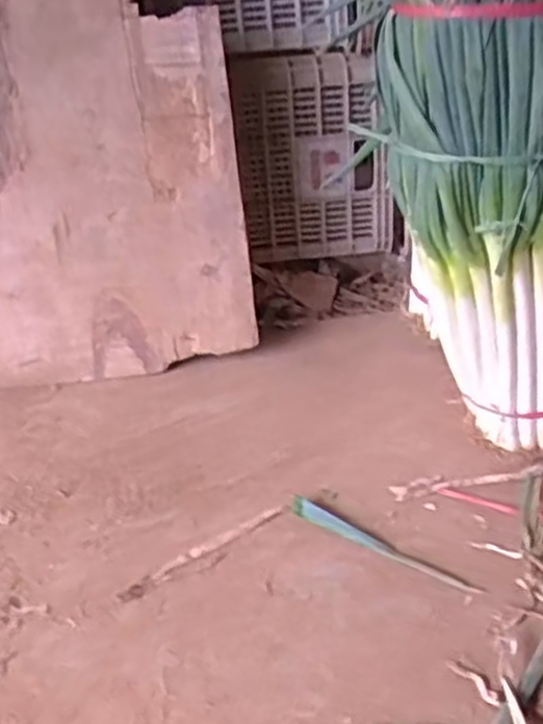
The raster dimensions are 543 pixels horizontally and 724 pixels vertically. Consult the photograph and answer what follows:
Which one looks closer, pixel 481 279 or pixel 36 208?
pixel 481 279

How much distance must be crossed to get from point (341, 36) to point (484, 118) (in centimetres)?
56.2

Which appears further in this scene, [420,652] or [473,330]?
[473,330]

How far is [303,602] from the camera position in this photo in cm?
100.1

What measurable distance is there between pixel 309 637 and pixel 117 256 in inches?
28.46

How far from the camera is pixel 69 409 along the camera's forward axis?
1.400 meters

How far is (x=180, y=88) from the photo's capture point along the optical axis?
1291 millimetres

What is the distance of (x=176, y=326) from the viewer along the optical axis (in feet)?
4.717

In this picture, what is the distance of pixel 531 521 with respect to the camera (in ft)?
3.489

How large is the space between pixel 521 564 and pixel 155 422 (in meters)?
0.627

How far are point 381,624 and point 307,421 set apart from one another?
397 mm

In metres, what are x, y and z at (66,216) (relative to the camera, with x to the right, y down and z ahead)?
(-0.345, -0.246, 1.342)

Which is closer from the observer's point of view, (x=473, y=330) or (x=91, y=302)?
(x=473, y=330)

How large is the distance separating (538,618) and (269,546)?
1.160ft

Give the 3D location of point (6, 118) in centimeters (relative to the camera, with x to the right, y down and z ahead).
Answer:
(-42.6, -39.5, 127.9)

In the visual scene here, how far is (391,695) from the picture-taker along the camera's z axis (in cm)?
88.4

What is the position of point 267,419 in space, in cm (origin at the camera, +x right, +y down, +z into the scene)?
(-0.5, 9.2, 129.7)

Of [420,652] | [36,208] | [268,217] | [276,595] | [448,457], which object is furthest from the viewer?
[268,217]

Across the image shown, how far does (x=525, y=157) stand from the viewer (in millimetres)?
934

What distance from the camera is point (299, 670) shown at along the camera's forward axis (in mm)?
924

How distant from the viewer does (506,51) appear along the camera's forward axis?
89.6cm

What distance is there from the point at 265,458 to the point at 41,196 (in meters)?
0.574

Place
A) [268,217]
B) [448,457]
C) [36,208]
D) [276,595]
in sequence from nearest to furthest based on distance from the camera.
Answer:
1. [276,595]
2. [448,457]
3. [36,208]
4. [268,217]
